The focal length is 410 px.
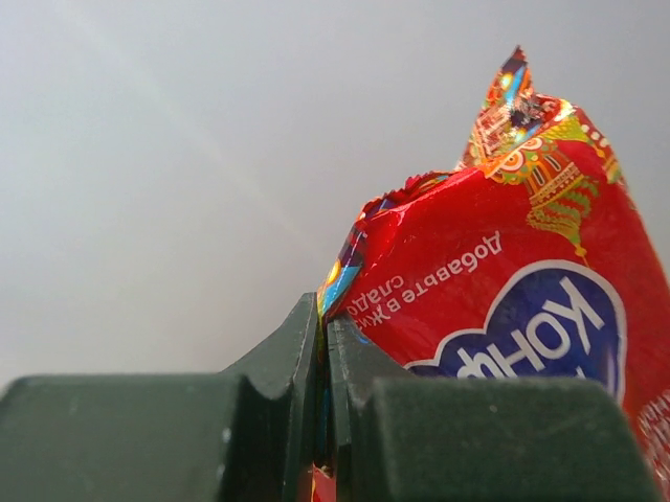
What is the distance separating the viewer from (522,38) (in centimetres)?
35.3

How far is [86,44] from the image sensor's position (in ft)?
1.12

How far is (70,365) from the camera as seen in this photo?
454 mm

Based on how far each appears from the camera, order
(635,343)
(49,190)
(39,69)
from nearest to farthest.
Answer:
(635,343), (39,69), (49,190)

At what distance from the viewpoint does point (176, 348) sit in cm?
44.8

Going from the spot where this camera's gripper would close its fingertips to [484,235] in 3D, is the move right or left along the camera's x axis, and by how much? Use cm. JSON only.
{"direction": "right", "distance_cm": 5.0}

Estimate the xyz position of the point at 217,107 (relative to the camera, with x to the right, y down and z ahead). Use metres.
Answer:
(-0.097, -0.131, 0.363)

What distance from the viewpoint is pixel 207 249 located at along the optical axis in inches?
16.12

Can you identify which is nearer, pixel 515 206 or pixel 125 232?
pixel 515 206

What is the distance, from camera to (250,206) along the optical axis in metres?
0.40

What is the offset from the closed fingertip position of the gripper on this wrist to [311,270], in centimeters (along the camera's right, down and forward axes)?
(-1.4, -0.2, 27.2)

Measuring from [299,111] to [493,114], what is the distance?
244mm

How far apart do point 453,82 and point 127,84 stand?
0.29 meters

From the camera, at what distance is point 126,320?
0.43 meters

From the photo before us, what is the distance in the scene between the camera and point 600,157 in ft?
0.41

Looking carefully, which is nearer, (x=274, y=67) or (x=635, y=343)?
(x=635, y=343)

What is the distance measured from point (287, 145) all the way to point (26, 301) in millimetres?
319

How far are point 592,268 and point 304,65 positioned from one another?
301 mm

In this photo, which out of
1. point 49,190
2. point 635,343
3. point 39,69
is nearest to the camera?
point 635,343

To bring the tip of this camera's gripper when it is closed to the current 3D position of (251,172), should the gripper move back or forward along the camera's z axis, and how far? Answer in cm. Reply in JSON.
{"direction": "forward", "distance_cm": 23.5}

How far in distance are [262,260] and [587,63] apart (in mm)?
351

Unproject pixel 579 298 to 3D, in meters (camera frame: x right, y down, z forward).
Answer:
(0.077, 0.013, 0.124)

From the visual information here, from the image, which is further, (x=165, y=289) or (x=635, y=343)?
(x=165, y=289)

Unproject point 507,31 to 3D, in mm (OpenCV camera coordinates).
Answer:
(155, -192, 349)

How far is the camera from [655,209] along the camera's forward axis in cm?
40.6

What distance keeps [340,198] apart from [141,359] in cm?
28.2

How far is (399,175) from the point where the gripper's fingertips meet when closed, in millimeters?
266
